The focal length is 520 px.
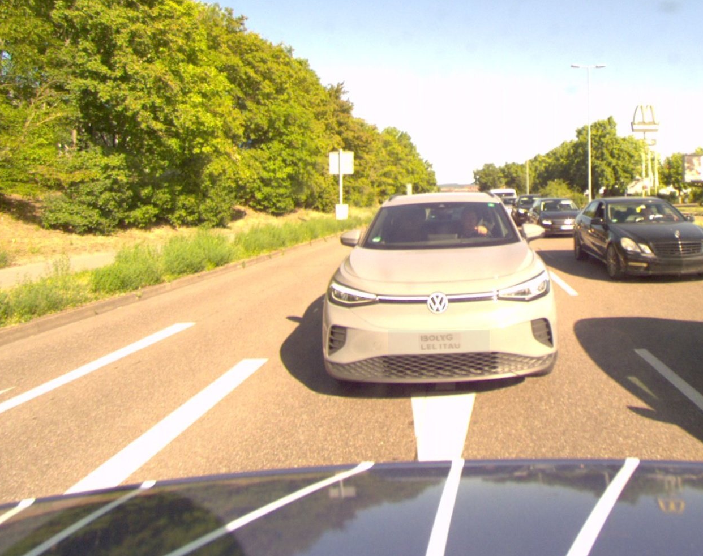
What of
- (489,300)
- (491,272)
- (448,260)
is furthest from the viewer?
(448,260)

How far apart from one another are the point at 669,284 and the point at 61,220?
15.2 meters

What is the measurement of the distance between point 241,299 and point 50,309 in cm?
283

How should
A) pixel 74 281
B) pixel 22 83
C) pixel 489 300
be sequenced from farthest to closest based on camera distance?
pixel 22 83 → pixel 74 281 → pixel 489 300

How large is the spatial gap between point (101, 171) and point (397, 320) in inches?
600

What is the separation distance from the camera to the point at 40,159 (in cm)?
1833

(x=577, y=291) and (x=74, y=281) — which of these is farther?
(x=74, y=281)

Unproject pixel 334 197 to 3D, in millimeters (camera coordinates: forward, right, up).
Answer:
(41062, -997, 6292)

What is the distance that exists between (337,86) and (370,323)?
144 feet

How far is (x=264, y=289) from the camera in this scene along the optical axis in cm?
1086

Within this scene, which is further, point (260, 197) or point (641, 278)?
point (260, 197)

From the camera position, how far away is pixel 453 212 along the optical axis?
5.28 meters

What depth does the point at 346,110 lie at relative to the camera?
154 ft

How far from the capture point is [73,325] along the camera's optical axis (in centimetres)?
838

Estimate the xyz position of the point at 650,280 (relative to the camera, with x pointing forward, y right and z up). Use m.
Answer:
(7.81, 4.95, -0.10)

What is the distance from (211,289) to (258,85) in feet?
77.7

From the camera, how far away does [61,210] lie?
16109 mm

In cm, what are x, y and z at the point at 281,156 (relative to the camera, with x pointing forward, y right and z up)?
(2954, -366, 682)

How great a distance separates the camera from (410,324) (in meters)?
3.69

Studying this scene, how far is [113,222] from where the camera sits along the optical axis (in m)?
17.1

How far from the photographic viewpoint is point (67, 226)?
15924 mm

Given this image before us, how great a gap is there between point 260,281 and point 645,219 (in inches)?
329

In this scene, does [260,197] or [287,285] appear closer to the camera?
[287,285]
